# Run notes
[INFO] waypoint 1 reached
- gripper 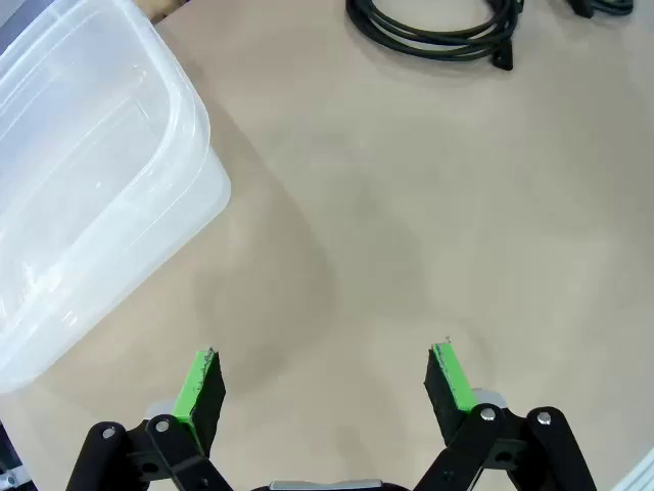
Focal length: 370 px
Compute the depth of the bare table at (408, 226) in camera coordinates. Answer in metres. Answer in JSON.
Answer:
{"value_m": 0.244}
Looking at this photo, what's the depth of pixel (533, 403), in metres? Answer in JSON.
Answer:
{"value_m": 0.218}
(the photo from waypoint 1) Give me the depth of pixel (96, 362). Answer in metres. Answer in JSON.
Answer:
{"value_m": 0.256}
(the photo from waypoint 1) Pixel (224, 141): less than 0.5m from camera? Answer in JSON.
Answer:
{"value": true}
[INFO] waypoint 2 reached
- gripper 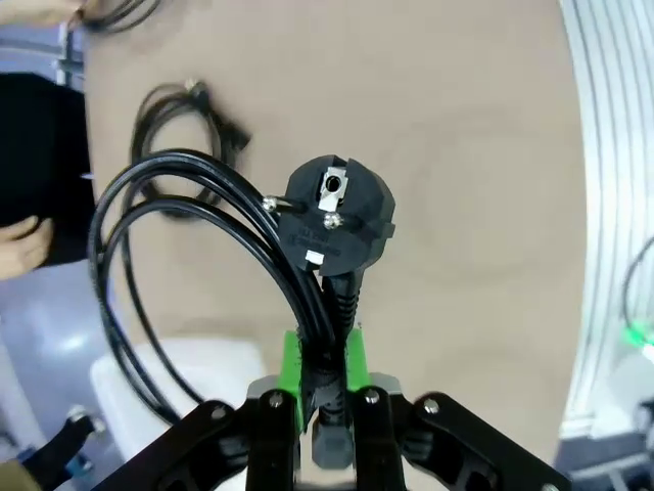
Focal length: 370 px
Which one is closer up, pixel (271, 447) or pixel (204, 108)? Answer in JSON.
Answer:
{"value": "pixel (271, 447)"}
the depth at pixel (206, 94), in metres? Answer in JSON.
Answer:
{"value_m": 0.368}
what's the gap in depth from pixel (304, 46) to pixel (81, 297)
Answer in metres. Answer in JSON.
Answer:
{"value_m": 1.335}
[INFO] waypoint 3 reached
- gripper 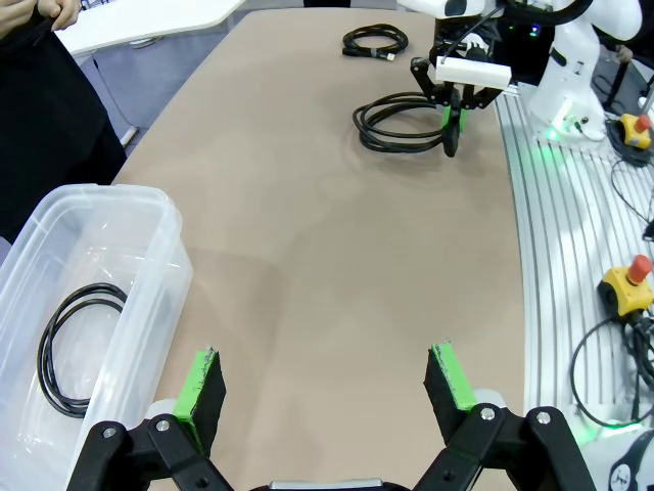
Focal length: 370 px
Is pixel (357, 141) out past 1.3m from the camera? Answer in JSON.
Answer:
{"value": false}
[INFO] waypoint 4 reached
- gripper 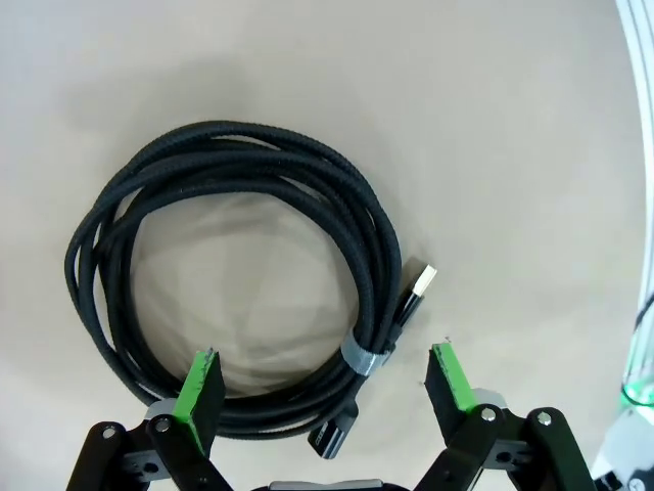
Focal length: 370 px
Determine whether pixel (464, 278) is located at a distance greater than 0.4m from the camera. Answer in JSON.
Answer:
{"value": false}
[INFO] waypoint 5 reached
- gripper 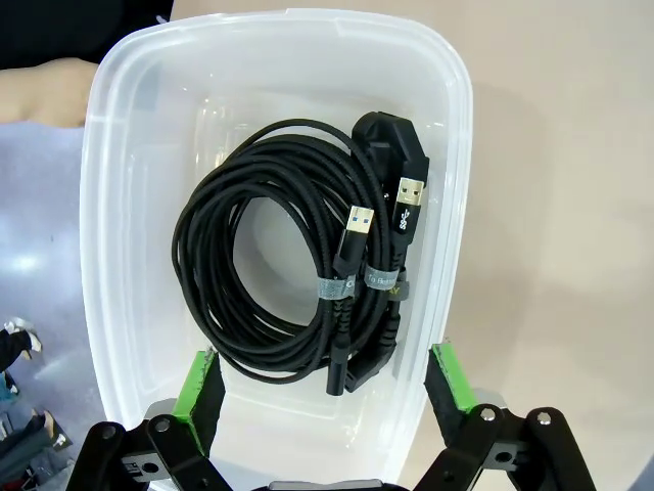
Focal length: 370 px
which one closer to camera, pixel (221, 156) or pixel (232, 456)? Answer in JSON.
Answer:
{"value": "pixel (221, 156)"}
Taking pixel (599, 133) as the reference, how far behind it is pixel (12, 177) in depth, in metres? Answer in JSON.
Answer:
{"value_m": 1.205}
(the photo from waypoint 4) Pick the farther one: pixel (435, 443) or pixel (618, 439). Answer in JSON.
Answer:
{"value": "pixel (618, 439)"}
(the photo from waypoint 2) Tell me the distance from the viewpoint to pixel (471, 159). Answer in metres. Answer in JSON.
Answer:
{"value_m": 0.330}
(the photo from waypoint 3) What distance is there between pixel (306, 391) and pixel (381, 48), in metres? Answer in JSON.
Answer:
{"value_m": 0.636}
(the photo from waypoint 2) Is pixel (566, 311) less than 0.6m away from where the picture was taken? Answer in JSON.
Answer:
{"value": true}
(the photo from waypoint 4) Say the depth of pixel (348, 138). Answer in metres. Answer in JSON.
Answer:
{"value_m": 0.132}
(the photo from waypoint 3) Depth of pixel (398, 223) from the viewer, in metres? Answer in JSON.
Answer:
{"value_m": 0.443}
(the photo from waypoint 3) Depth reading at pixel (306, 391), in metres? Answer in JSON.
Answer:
{"value_m": 0.341}
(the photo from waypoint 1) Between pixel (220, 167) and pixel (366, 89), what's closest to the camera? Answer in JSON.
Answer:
{"value": "pixel (220, 167)"}
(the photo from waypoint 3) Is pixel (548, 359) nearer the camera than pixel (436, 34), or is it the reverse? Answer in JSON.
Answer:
{"value": "pixel (436, 34)"}
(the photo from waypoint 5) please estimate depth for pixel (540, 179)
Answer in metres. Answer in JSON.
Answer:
{"value_m": 0.245}
